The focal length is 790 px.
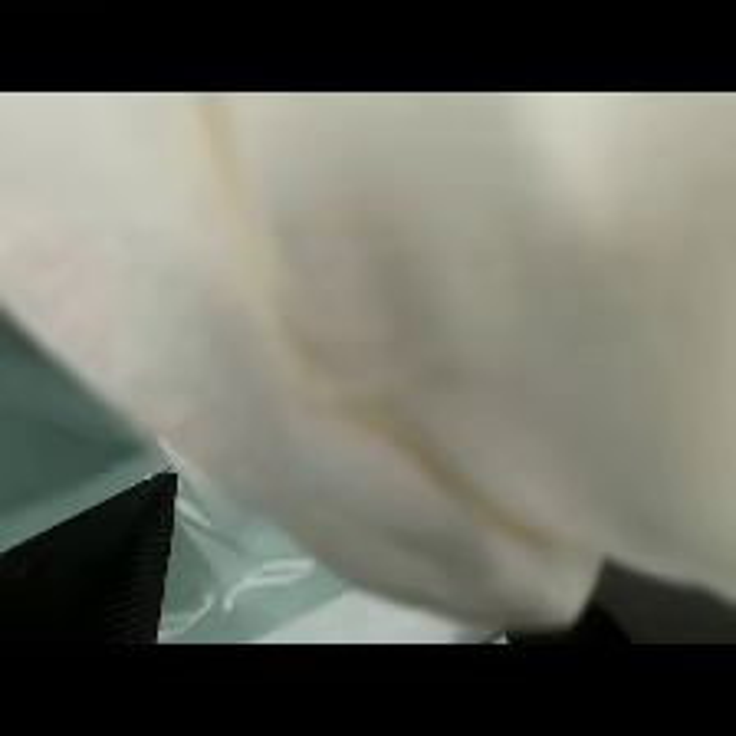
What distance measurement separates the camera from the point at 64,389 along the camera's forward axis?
0.160 meters

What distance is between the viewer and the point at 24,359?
0.503 feet

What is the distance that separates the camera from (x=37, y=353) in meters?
0.155

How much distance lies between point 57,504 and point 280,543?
67 mm

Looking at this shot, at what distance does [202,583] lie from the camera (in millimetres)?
204

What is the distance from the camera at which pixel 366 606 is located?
0.809ft

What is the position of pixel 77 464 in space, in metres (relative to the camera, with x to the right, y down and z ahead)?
(-0.056, 0.018, 0.167)

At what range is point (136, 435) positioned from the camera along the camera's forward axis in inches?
6.85

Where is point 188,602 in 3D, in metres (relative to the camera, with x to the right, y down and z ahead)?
(-0.040, 0.057, 0.204)

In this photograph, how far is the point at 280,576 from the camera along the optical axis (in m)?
0.219

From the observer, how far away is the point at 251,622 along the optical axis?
0.720ft

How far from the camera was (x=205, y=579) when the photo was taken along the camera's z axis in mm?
205

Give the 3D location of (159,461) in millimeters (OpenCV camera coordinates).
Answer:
(-42, 18, 179)

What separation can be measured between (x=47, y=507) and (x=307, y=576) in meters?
0.084
